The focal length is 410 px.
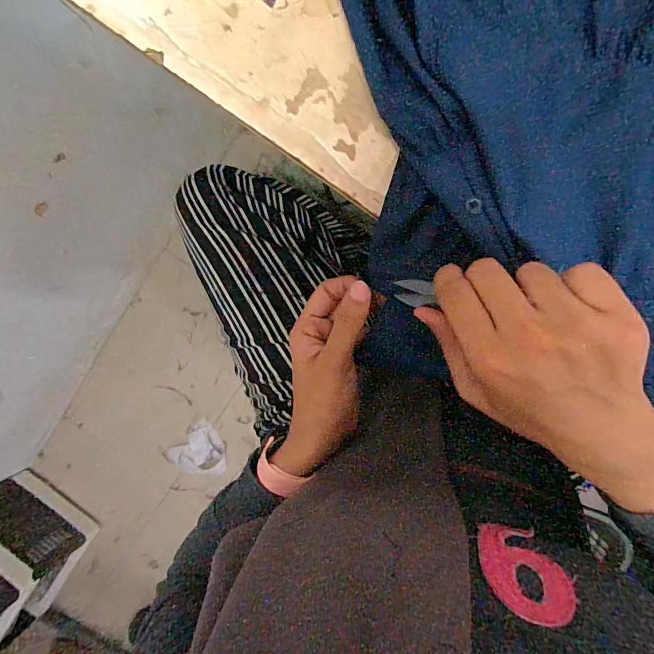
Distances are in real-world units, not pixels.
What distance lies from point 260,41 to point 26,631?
1694 millimetres

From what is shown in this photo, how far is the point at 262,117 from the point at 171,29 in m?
0.101

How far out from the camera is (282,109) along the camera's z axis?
0.324 metres

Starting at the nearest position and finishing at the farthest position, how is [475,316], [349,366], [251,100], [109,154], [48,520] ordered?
[475,316], [349,366], [251,100], [109,154], [48,520]

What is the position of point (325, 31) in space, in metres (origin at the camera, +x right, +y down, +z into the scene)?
(-0.001, -0.224, 0.314)

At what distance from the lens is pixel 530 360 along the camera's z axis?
0.655 feet

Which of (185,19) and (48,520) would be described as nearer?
(185,19)

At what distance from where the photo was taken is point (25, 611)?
4.056ft

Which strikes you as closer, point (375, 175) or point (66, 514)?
point (375, 175)

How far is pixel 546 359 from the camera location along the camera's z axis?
19.9cm

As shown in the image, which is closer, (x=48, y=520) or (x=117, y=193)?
(x=117, y=193)

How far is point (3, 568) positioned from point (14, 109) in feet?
3.328

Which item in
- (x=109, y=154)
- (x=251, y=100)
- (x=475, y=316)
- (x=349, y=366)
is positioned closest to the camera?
(x=475, y=316)

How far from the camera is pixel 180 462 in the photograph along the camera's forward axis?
3.820 feet

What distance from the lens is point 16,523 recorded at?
3.550 ft

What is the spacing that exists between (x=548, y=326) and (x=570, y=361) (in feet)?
0.066

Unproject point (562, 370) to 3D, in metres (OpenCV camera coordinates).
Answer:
(0.114, 0.021, 0.200)

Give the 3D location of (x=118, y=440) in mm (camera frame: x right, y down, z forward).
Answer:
(-646, 351, 1287)

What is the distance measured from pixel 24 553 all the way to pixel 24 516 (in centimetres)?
9.0

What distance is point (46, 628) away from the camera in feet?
4.231

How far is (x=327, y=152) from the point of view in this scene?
322 millimetres

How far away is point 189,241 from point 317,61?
310mm

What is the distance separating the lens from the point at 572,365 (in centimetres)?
19.9
